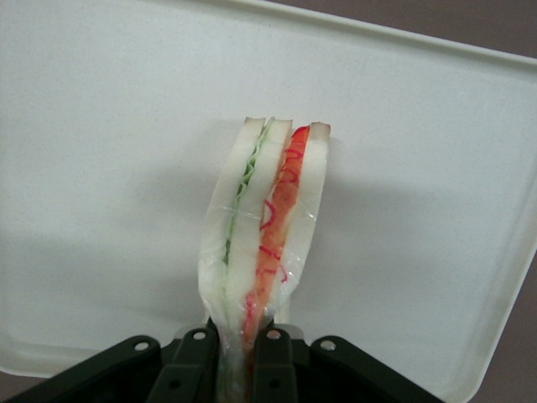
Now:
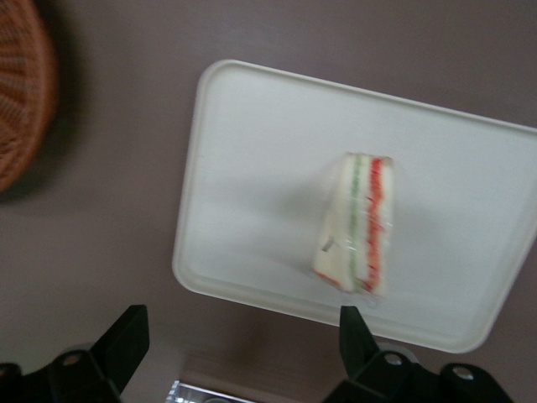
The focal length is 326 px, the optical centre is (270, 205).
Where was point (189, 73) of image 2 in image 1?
out of view
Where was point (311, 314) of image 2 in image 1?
hidden
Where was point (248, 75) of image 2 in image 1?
out of view
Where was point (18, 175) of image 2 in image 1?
out of view
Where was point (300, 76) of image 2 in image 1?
out of view
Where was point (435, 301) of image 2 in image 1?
[403, 343]
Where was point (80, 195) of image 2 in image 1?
out of view
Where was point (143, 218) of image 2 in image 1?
out of view
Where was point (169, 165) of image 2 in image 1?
out of view
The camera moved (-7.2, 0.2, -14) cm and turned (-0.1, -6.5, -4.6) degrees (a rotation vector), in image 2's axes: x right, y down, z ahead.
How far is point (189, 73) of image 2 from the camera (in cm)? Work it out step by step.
Match in image 1: out of view, so can't triangulate
Depth ≈ 33.4 cm
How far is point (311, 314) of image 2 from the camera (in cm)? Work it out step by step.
Match in image 1: hidden, so can't triangulate
Depth ≈ 39.5 cm
